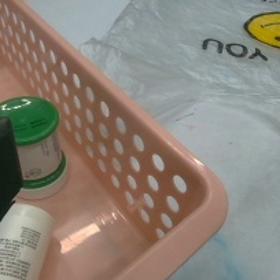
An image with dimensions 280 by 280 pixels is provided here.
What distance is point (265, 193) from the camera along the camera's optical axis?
0.217 m

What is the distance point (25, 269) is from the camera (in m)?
0.142

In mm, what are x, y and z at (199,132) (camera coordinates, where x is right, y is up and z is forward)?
(52, 6, 255)

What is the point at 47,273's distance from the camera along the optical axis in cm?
16.6

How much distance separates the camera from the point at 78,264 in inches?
6.74

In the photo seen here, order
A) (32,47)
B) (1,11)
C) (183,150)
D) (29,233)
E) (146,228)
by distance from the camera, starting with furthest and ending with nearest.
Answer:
(1,11) > (32,47) > (146,228) > (29,233) > (183,150)

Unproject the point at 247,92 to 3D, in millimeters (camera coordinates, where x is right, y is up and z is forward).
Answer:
(109, 48, 298)

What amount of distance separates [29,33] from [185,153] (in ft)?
0.492

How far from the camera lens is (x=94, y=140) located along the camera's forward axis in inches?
7.46

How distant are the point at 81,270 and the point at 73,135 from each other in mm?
91

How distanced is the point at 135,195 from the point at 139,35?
0.238 metres

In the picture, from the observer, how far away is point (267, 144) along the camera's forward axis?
251mm

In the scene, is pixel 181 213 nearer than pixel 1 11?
Yes

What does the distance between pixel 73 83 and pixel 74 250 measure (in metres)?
0.100

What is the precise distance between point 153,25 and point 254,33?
5.35 inches

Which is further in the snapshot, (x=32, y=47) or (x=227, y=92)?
(x=227, y=92)

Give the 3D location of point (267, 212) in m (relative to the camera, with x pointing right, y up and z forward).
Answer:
(0.090, -0.051, 0.206)

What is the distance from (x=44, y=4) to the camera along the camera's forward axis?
0.399 meters

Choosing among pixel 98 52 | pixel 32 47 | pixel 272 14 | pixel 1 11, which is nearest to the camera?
pixel 32 47

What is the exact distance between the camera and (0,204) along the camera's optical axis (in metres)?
0.074

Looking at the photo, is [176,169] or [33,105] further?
[33,105]

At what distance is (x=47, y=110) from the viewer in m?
0.178

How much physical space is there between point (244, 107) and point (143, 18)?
0.599 ft
